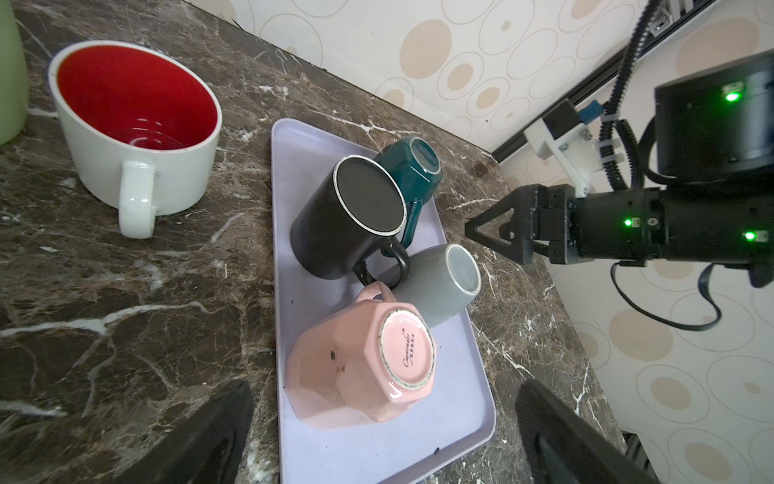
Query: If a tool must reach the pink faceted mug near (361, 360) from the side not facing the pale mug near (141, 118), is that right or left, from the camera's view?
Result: right
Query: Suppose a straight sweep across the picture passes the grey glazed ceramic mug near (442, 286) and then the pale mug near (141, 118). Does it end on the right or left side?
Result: left
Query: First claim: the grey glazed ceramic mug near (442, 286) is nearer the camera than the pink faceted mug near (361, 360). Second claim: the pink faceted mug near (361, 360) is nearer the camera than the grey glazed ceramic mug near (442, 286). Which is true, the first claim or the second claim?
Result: the second claim
